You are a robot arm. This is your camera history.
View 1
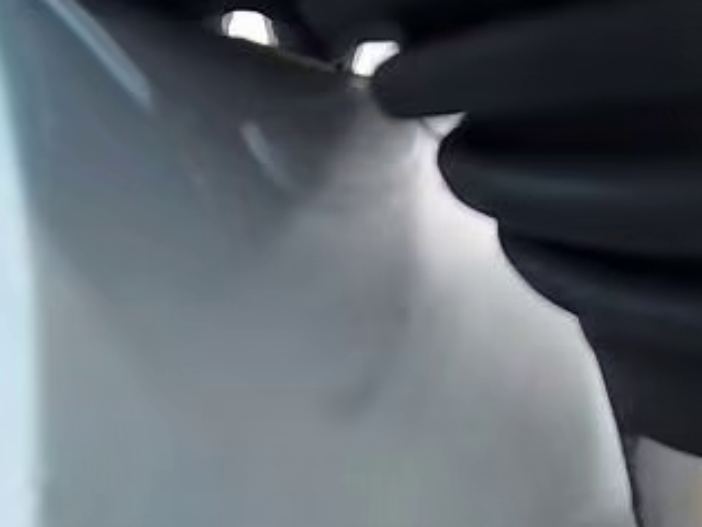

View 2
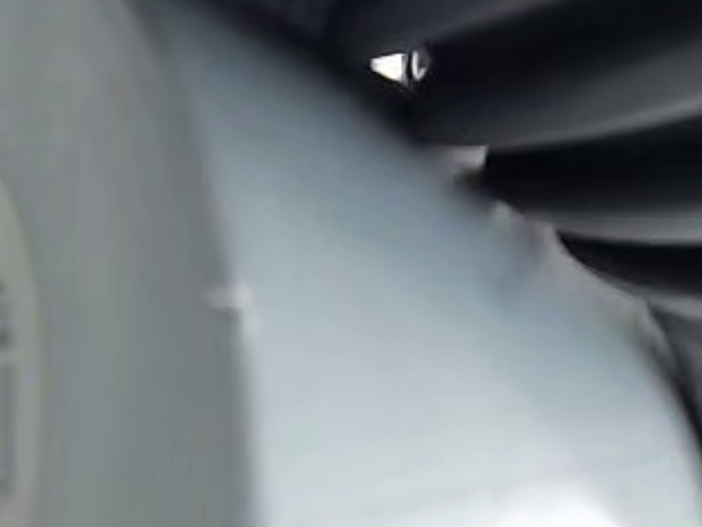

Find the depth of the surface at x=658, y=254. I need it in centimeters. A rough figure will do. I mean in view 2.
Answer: 7 centimetres
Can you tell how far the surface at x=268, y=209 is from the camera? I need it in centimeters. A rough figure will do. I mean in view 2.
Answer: 5 centimetres
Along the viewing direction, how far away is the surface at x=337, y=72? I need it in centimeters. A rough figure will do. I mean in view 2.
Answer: 6 centimetres
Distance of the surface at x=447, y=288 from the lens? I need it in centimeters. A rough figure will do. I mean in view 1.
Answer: 8 centimetres
